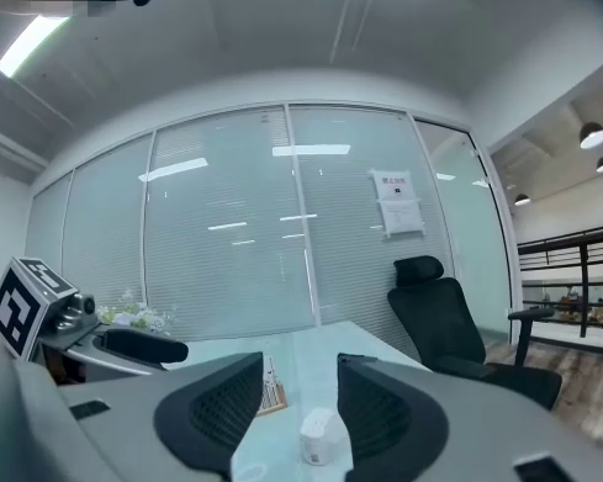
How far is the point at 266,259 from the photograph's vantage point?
3.536ft

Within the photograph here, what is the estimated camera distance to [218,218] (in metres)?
1.105

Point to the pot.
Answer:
[322, 435]

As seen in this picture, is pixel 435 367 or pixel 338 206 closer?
pixel 435 367

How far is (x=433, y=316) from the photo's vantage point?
2.820 ft

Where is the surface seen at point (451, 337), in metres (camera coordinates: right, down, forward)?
(0.821, 0.497, 0.763)

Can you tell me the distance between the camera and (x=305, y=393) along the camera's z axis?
1.286ft

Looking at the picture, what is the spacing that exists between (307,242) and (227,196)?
59.1 cm

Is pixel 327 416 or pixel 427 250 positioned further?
pixel 427 250

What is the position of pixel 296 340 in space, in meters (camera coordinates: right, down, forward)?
(-0.023, 0.492, 0.834)

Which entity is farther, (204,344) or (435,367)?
(204,344)

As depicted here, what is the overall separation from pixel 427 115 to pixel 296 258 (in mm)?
1942

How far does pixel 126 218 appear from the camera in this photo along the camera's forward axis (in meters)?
1.059

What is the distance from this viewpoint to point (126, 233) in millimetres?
1037

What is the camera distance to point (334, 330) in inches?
35.54

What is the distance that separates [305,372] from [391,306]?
631 mm

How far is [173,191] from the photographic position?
1121 mm

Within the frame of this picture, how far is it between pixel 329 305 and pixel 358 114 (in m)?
1.529
